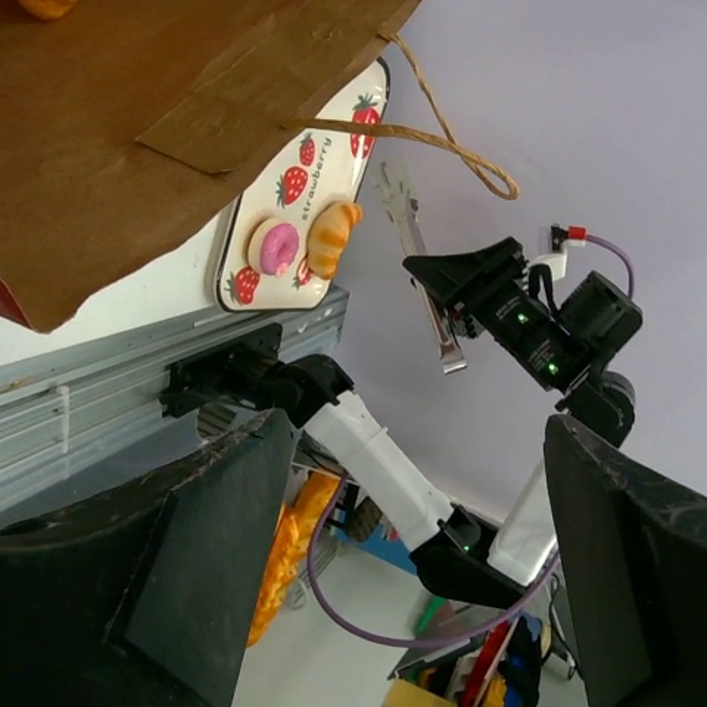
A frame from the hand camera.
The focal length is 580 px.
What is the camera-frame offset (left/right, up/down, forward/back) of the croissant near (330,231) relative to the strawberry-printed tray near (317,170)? right 1.1 cm, down 7.2 cm, forward 3.4 cm
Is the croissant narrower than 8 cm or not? yes
